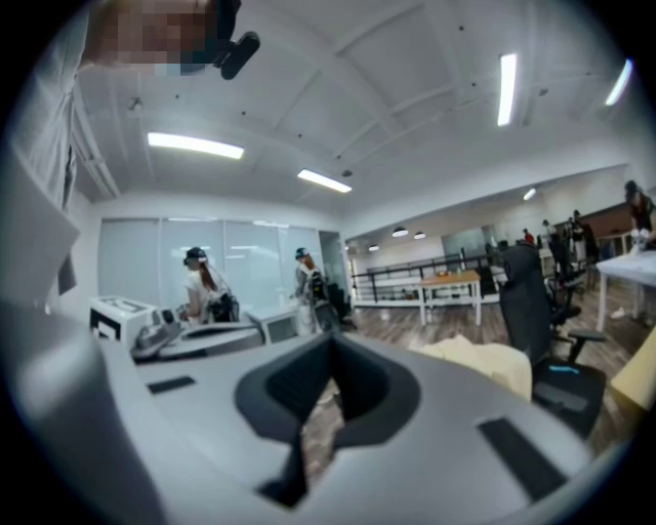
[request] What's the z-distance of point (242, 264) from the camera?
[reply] 2.797 metres
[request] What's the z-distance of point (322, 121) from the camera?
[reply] 2.373 metres
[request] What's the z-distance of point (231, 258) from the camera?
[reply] 2.670 metres
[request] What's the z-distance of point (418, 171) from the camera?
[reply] 3.350 metres
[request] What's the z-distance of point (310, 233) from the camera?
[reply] 4.117 metres
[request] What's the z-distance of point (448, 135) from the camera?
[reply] 2.578 metres
